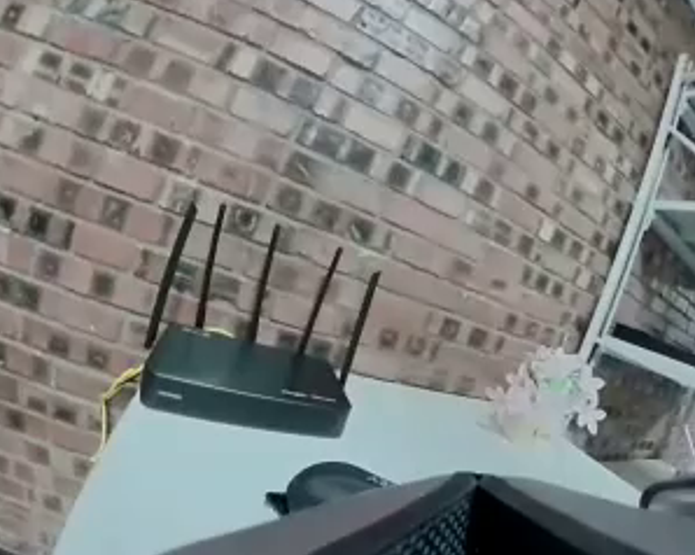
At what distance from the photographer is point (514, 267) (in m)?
0.728

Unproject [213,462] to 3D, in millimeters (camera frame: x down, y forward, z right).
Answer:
(176, 333, -140)

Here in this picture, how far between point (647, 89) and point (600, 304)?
687 millimetres

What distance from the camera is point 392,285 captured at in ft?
2.241

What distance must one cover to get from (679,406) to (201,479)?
5.734 feet

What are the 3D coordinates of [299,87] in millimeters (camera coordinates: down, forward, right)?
(-324, 598, -96)

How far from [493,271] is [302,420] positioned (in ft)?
1.681

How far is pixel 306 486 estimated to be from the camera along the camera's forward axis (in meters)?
0.275

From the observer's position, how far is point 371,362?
699 millimetres

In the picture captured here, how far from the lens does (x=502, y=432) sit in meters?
0.589

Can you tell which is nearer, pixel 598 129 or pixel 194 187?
pixel 194 187

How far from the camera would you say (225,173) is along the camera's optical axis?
1.970 feet

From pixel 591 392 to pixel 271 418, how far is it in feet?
1.701

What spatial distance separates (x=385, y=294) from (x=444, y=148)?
0.312 meters

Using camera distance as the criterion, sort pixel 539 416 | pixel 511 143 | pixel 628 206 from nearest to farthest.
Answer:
pixel 539 416 → pixel 511 143 → pixel 628 206

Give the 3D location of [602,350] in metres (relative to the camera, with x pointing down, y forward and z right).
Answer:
(0.193, 0.737, 0.652)

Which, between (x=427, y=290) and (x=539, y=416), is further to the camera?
(x=427, y=290)

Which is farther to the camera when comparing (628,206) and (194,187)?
(628,206)

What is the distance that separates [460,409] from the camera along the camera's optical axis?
0.667 meters

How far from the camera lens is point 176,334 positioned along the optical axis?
1.603 ft

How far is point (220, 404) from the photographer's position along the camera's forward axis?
395 mm

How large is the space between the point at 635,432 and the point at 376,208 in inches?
49.93

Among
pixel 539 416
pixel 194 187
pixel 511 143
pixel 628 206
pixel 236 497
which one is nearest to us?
pixel 236 497
